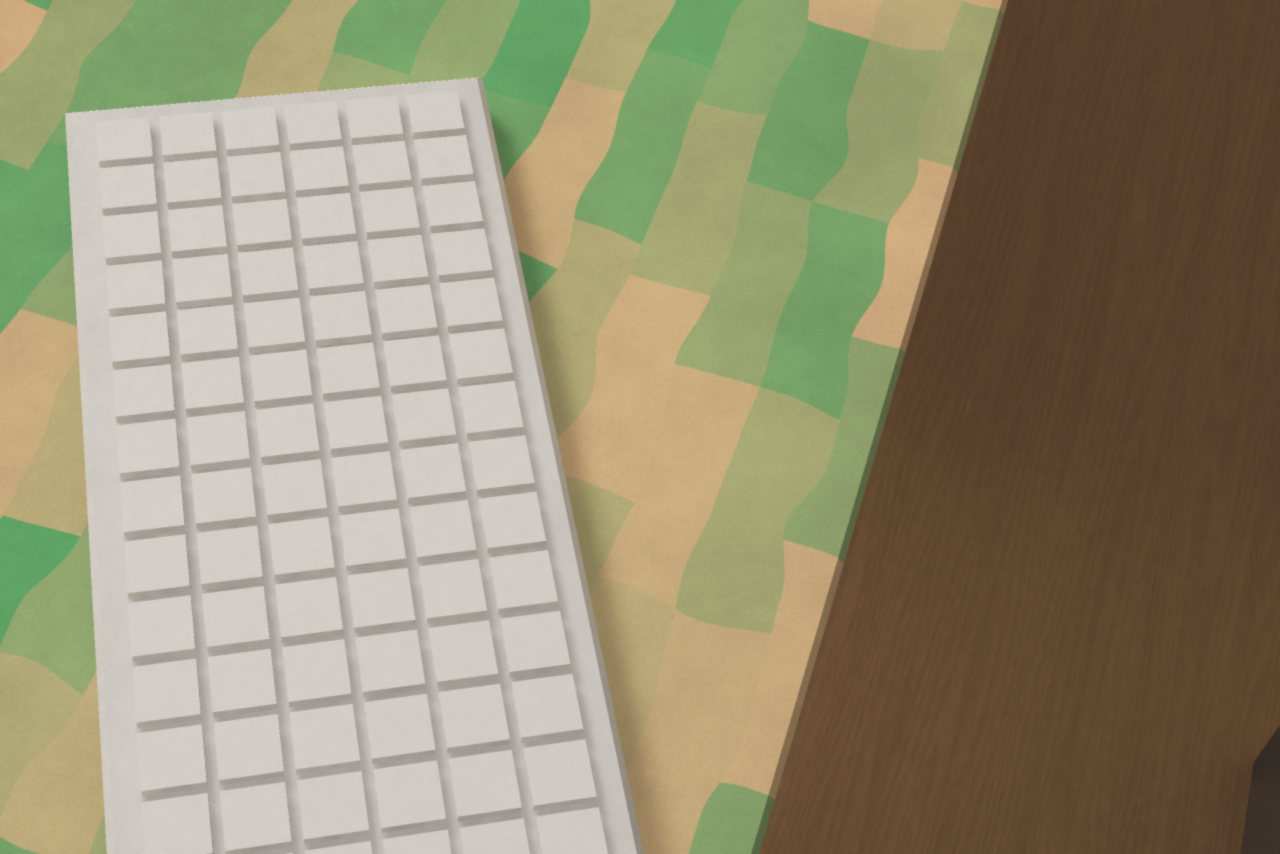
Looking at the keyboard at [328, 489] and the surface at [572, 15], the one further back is the surface at [572, 15].
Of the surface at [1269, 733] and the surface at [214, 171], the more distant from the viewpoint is the surface at [1269, 733].
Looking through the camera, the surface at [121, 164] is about twenty-five inches away.
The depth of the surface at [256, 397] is twenty-three inches.
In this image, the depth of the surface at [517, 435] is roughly twenty-three inches.
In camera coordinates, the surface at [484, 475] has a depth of twenty-three inches.
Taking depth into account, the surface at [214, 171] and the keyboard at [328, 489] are five inches apart.
